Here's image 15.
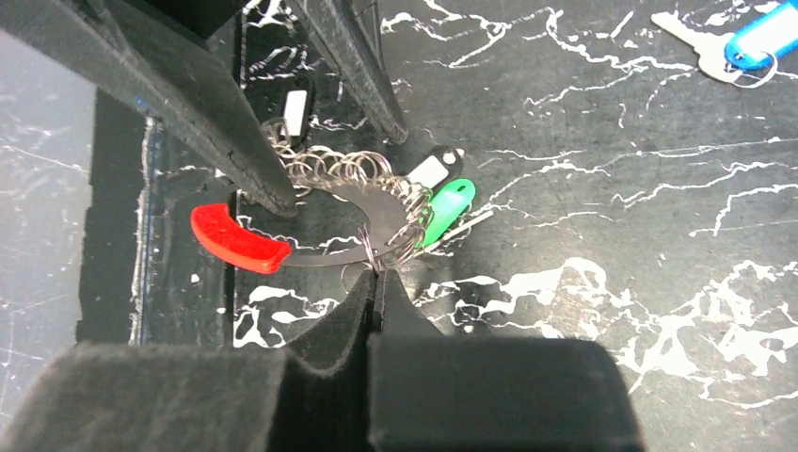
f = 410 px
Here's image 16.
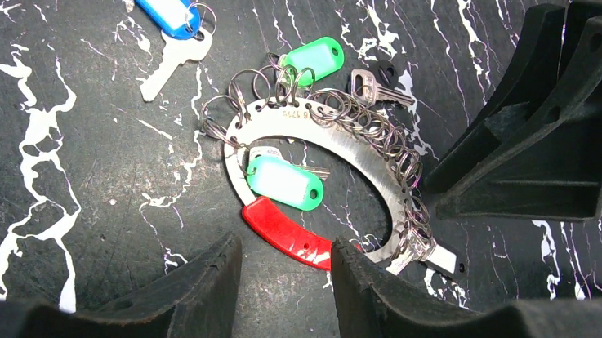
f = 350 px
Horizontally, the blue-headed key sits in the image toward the left.
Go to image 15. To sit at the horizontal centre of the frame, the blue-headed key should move left.
